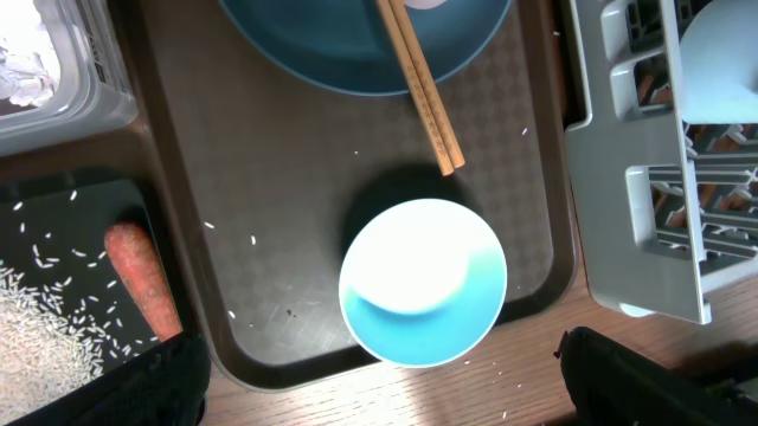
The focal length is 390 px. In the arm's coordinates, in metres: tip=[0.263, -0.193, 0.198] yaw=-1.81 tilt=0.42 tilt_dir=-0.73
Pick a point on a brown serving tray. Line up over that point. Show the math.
Brown serving tray: at (282, 157)
Where the gripper would land: (325, 233)
Error right in the image: about -0.031 m
Error up in the image: about 0.056 m
Image right, in the arm's axes = (cos(yaw), sin(yaw)) = (cos(-1.81), sin(-1.81)) = (-0.237, -0.972)
Image up, in the arm's axes = (-sin(yaw), cos(yaw)) = (0.972, -0.237)
Move = error right * image right + error up * image up = -0.031 * (-0.237, -0.972) + 0.056 * (0.972, -0.237) = (0.062, 0.017) m
Target = tip + move = (0.263, -0.193) + (0.062, 0.017) = (0.325, -0.176) m
Length of the move = sqrt(0.062^2 + 0.017^2) = 0.064 m
Lined up before the move (within 0.02 m)? 0.064 >= 0.02, so no
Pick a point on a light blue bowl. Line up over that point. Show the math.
Light blue bowl: at (422, 339)
Where the gripper would land: (325, 233)
Error right in the image: about 0.072 m
Error up in the image: about -0.079 m
Image right, in the arm's axes = (cos(yaw), sin(yaw)) = (cos(-1.81), sin(-1.81)) = (-0.237, -0.972)
Image up, in the arm's axes = (-sin(yaw), cos(yaw)) = (0.972, -0.237)
Move = error right * image right + error up * image up = 0.072 * (-0.237, -0.972) + (-0.079) * (0.972, -0.237) = (-0.094, -0.051) m
Target = tip + move = (0.263, -0.193) + (-0.094, -0.051) = (0.169, -0.244) m
Length of the move = sqrt((-0.094)^2 + (-0.051)^2) = 0.107 m
Lined up before the move (within 0.02 m)? 0.107 >= 0.02, so no
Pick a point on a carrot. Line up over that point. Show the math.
Carrot: at (130, 249)
Where the gripper would land: (325, 233)
Error right in the image: about -0.126 m
Error up in the image: about -0.005 m
Image right, in the arm's axes = (cos(yaw), sin(yaw)) = (cos(-1.81), sin(-1.81)) = (-0.237, -0.972)
Image up, in the arm's axes = (-sin(yaw), cos(yaw)) = (0.972, -0.237)
Move = error right * image right + error up * image up = -0.126 * (-0.237, -0.972) + (-0.005) * (0.972, -0.237) = (0.025, 0.124) m
Target = tip + move = (0.263, -0.193) + (0.025, 0.124) = (0.288, -0.069) m
Length of the move = sqrt(0.025^2 + 0.124^2) = 0.126 m
Lined up before the move (within 0.02 m)? 0.126 >= 0.02, so no
